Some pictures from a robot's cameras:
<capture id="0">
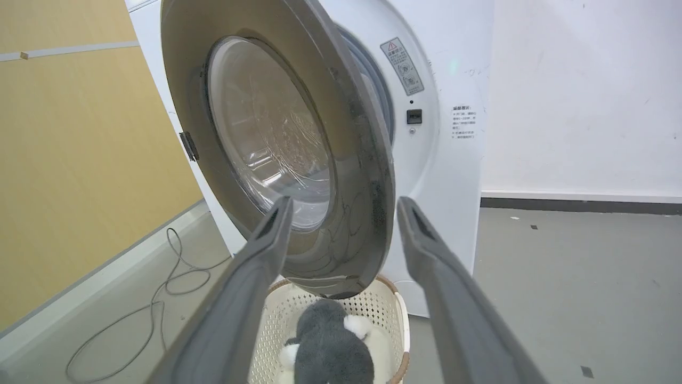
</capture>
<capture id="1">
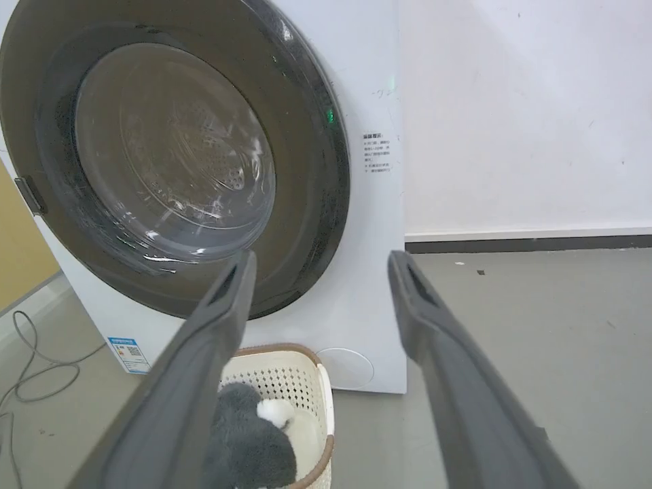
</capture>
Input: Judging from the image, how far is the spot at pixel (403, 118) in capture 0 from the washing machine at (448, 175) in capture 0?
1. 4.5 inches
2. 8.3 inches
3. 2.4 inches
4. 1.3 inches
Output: 1.
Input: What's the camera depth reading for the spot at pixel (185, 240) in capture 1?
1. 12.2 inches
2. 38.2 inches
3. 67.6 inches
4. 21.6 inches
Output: 4.
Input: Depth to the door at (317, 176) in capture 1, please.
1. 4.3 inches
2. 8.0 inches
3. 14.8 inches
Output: 3.
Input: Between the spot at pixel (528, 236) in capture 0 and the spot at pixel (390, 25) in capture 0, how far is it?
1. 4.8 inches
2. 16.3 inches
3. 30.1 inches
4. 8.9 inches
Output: 3.
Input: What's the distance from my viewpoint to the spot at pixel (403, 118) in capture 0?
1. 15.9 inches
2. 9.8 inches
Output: 1.
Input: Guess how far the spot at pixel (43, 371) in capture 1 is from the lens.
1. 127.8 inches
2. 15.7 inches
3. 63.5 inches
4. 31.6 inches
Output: 4.
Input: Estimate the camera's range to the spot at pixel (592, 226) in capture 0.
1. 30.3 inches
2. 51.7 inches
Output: 1.
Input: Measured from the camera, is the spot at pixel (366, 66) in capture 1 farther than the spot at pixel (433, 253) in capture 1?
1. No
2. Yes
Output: 1.
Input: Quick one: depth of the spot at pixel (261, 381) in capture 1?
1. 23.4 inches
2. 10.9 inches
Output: 1.
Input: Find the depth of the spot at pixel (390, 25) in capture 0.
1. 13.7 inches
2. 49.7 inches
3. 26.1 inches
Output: 1.
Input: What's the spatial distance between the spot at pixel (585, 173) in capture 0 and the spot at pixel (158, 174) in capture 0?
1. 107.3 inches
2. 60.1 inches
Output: 2.
